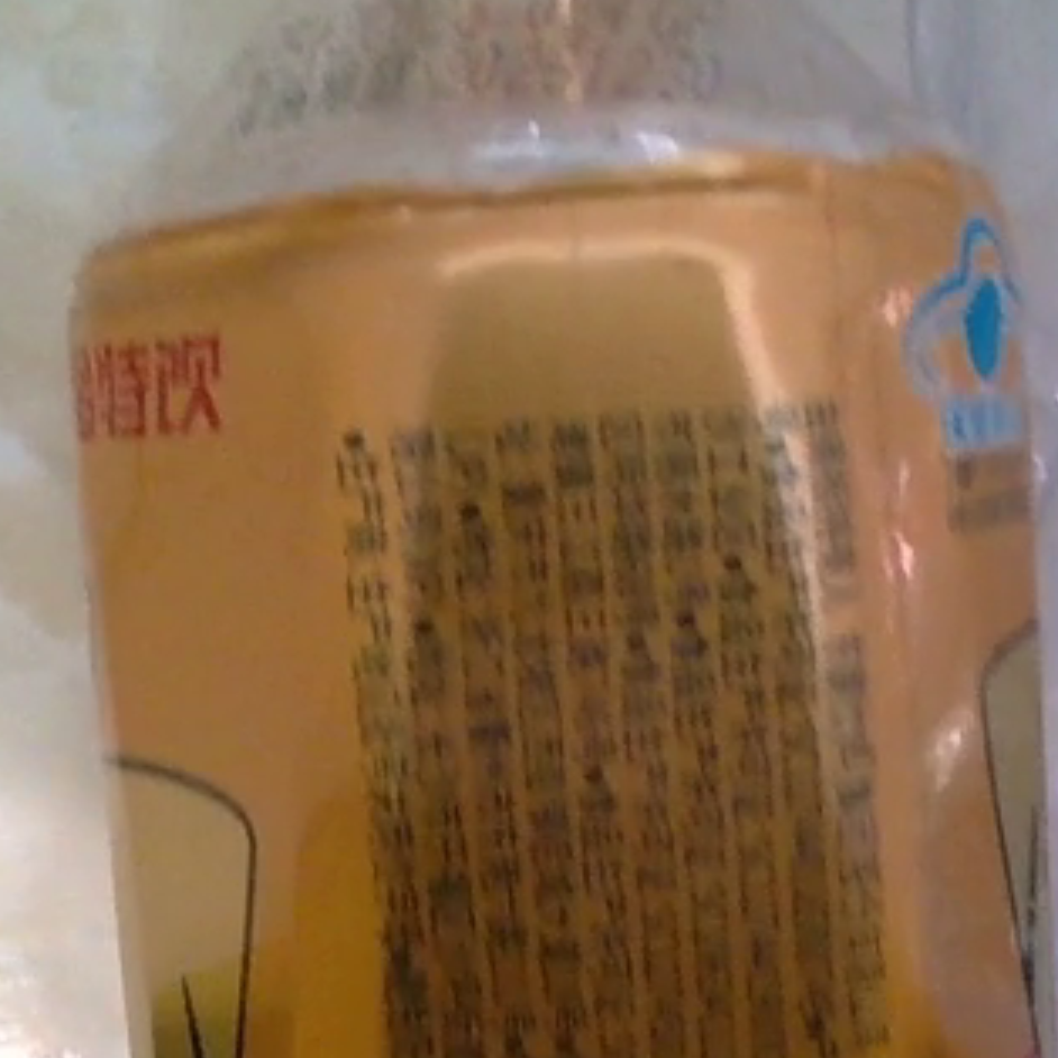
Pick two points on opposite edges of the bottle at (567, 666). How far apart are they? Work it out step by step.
True span ≈ 5.8 cm
Endpoints: (101, 687), (1036, 646)
Span in pixels = √((1036 − 101)² + (687 − 646)²) = 936 px
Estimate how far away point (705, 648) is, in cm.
7.1
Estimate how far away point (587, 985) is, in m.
0.073
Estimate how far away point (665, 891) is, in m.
0.073
